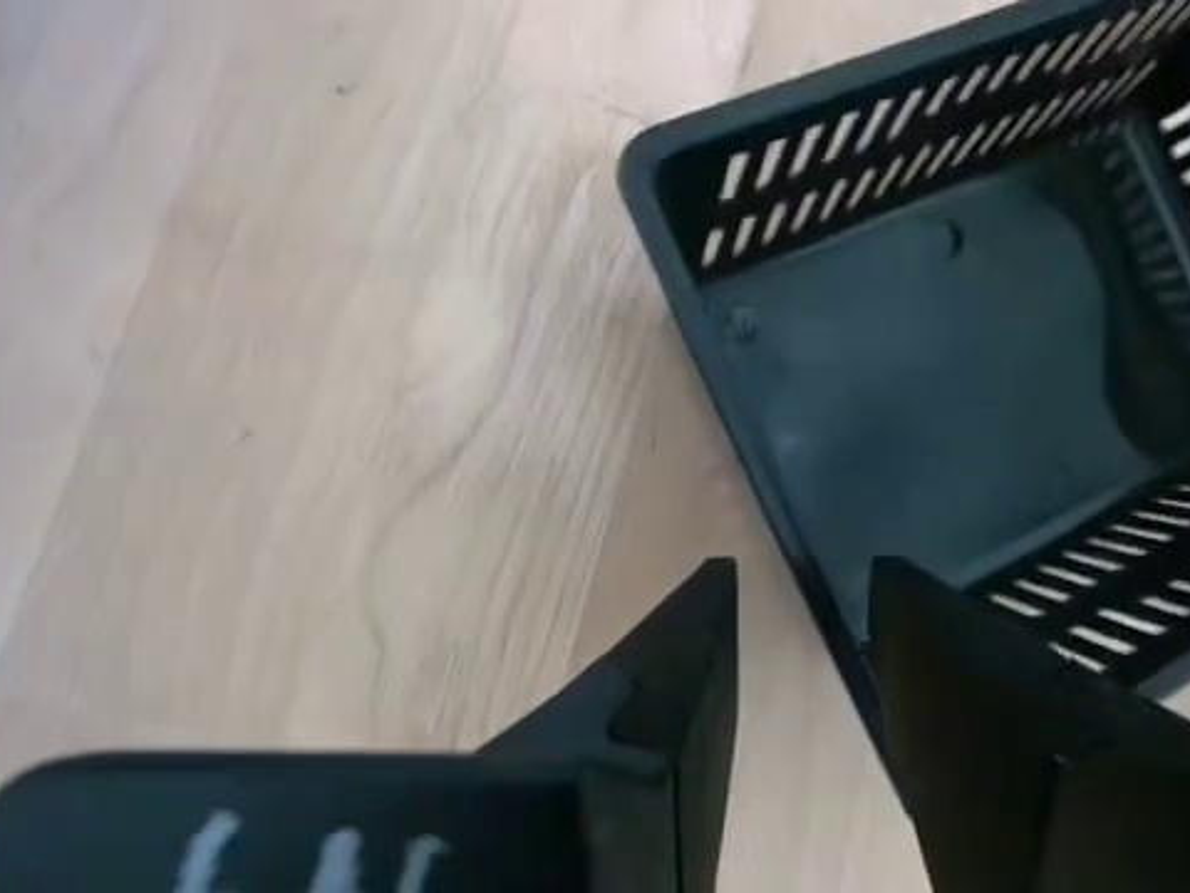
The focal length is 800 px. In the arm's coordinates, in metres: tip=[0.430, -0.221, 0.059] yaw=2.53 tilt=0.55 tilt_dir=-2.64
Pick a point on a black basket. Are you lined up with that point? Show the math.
Black basket: pixel (1077, 256)
Where the gripper would land: (699, 576)
Offset right in the image ≈ 0.089 m
Offset up in the image ≈ 0.072 m
Image right, in the arm's axes = (cos(yaw), sin(yaw)) = (cos(2.53), sin(2.53)) = (-0.819, 0.574)
Image up, in the arm's axes = (-sin(yaw), cos(yaw)) = (-0.574, -0.819)
Move = offset right × image right + offset up × image up = 0.089 × (-0.819, 0.574) + 0.072 × (-0.574, -0.819) = (-0.114, -0.008) m
New position = tip + move = (0.430, -0.221) + (-0.114, -0.008) = (0.316, -0.229) m
Length of the move = √((-0.114)² + (-0.008)²) = 0.114 m
Lined up (within 0.02 m)? 0.114 ≥ 0.02, so no
